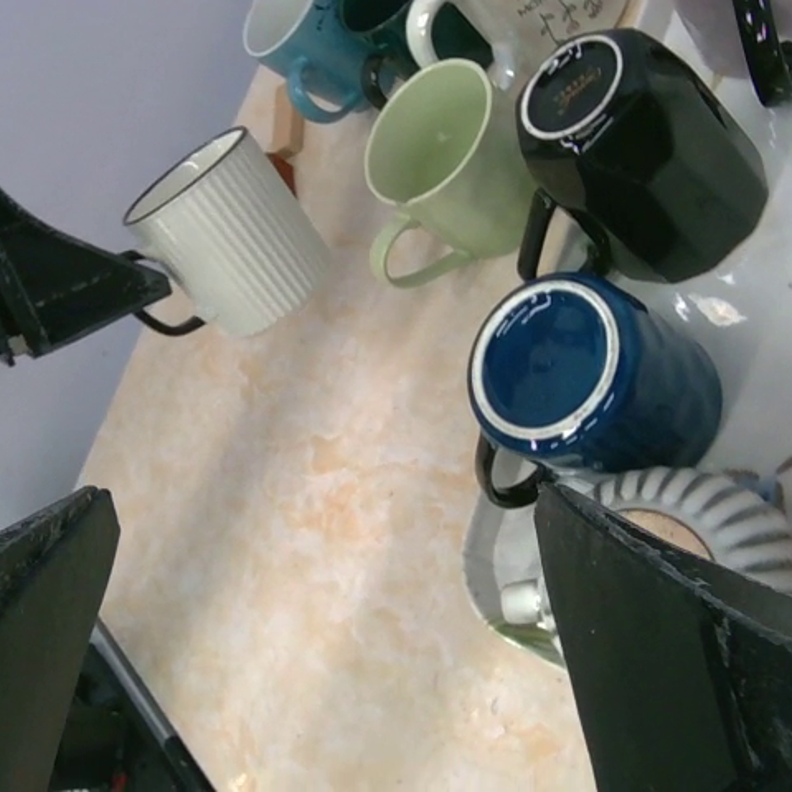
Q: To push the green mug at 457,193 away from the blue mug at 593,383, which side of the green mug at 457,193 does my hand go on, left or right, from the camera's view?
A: right
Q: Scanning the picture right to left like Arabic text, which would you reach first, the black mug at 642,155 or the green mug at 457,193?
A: the black mug
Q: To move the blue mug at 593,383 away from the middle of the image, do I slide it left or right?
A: right
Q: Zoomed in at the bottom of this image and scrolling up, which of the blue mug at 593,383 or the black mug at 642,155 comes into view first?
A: the blue mug
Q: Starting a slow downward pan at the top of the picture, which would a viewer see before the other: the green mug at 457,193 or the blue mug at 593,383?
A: the green mug
